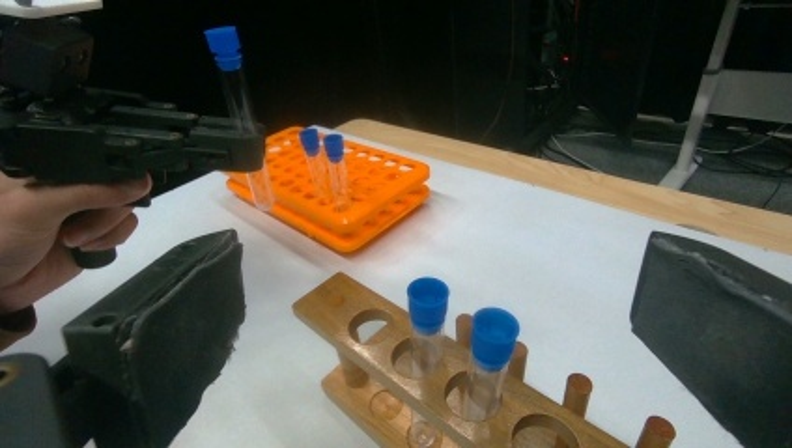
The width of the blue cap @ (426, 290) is 1.4 centimeters.
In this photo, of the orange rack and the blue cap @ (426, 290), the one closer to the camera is the blue cap.
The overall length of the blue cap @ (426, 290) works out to 2.2 centimeters.
